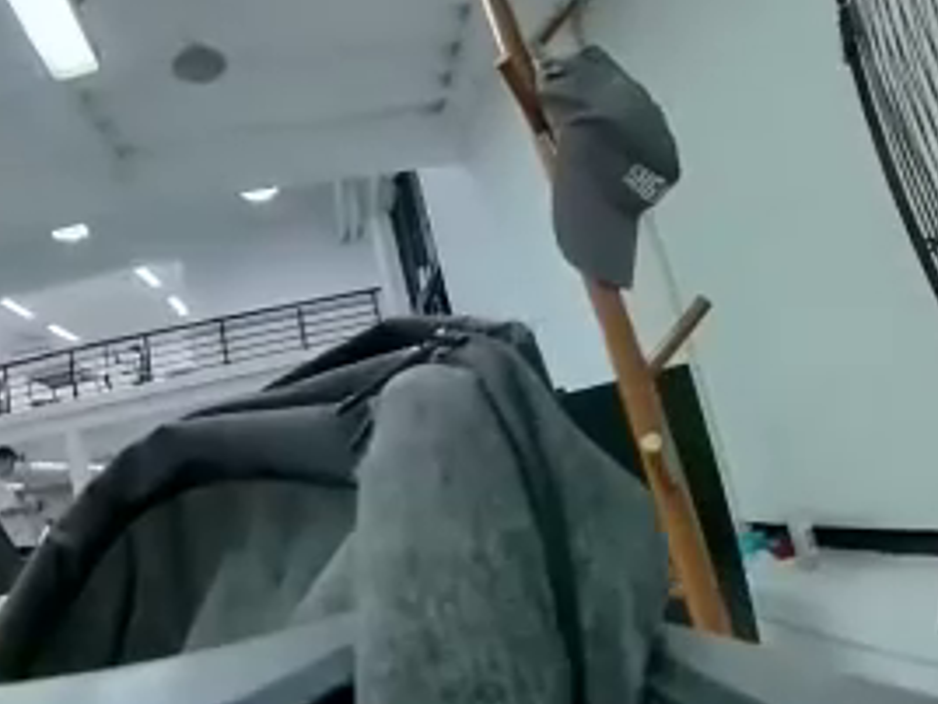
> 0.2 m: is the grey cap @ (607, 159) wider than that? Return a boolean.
false
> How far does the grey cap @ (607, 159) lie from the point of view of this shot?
approximately 0.482 m
